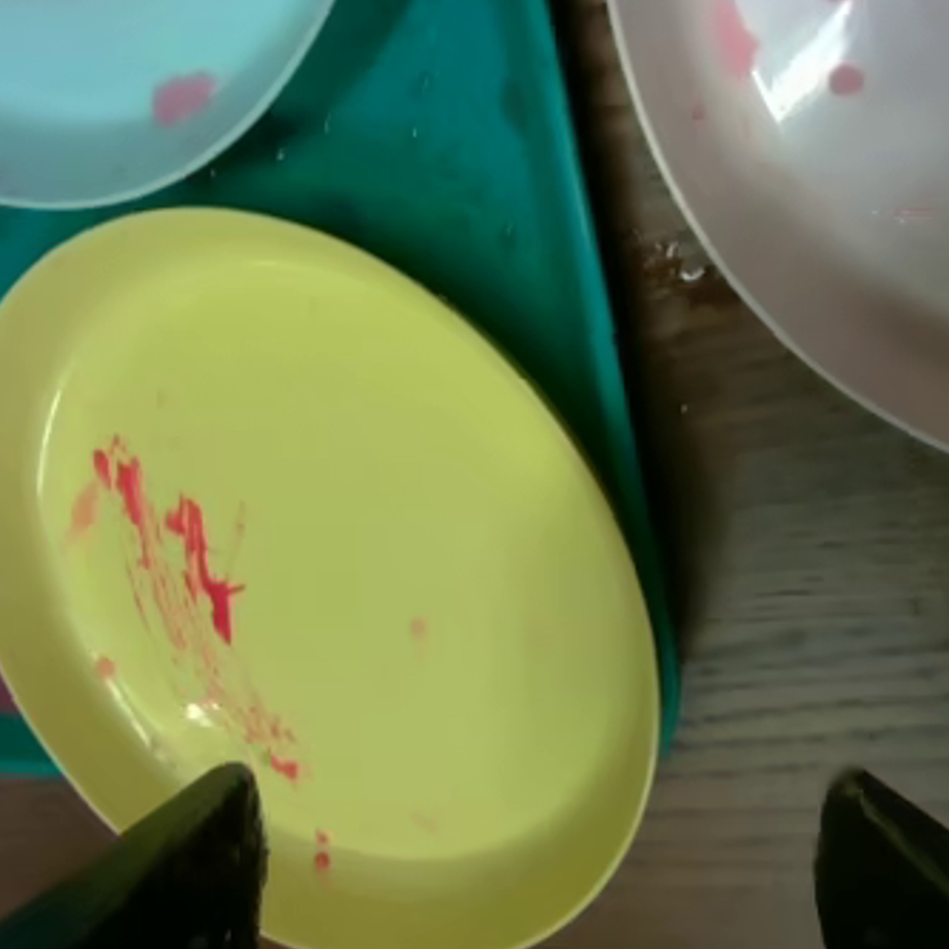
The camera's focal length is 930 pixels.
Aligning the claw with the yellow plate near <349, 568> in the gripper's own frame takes 1.8 inches left and 1.6 inches down.
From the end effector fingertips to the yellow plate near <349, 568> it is 5.2 inches.
